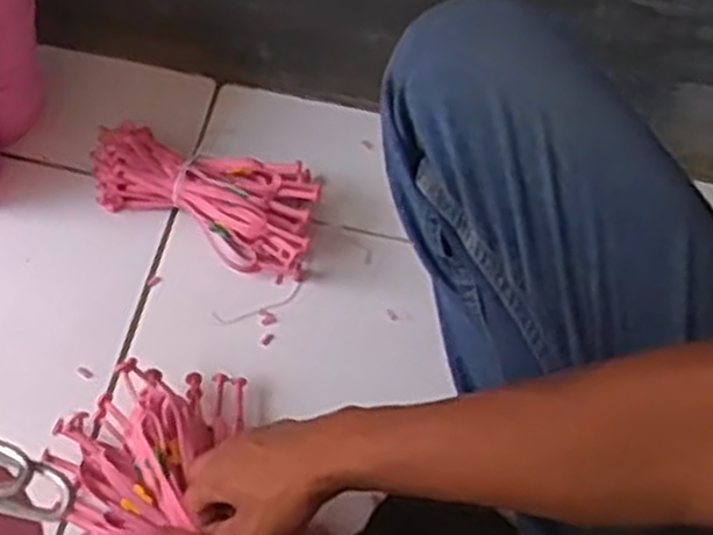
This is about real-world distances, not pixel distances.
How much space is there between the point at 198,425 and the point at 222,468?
3.85 inches

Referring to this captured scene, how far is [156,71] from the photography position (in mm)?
881

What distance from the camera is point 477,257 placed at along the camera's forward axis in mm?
505

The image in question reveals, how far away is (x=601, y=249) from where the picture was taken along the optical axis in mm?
485

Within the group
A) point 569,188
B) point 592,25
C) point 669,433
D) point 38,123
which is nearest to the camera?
point 669,433

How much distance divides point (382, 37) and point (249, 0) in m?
0.122

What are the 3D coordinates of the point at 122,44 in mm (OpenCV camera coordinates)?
(-229, -218, 867)

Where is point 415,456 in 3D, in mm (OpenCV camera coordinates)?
(29, 99, 509)

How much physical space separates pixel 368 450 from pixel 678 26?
0.425m

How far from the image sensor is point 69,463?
68.9 cm

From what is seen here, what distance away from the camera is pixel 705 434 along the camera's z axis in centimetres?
41.0

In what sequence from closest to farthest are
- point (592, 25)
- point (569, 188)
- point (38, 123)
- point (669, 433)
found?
1. point (669, 433)
2. point (569, 188)
3. point (592, 25)
4. point (38, 123)

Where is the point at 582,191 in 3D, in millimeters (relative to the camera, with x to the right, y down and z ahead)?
(112, -40, 480)

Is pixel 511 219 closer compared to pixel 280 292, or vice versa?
pixel 511 219

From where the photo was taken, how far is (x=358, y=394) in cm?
77.5

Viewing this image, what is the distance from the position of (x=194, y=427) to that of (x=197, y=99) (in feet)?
1.128

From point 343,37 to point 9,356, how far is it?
1.309 feet

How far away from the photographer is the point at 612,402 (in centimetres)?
43.6

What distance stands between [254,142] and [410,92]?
369 mm

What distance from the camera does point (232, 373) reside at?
2.496ft

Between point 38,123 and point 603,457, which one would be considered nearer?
point 603,457

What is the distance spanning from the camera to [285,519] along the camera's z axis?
0.568 meters

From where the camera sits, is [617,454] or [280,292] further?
[280,292]
